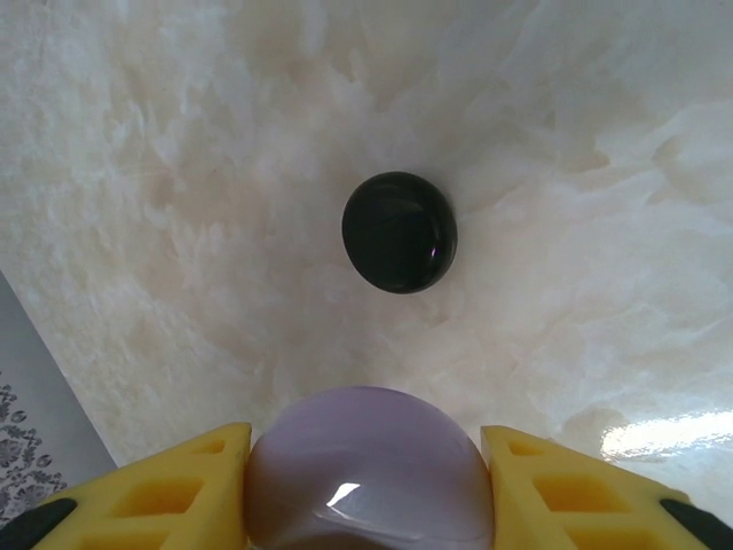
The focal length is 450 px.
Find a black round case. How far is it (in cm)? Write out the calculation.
Location: (400, 233)
Edge pixels: (384, 173), (414, 292)
Size in pixels = √((414 - 384)² + (292 - 173)²) = 123 px
Physical size ≈ 4.8 cm
Distance = focal length · physical size / size in pixels = 450 · 4.8 / 123 = 17.6 cm
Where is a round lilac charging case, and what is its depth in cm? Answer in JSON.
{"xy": [369, 470], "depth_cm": 7.9}
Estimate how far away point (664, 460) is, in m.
0.16
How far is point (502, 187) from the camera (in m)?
0.16
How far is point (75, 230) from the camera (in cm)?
37.1
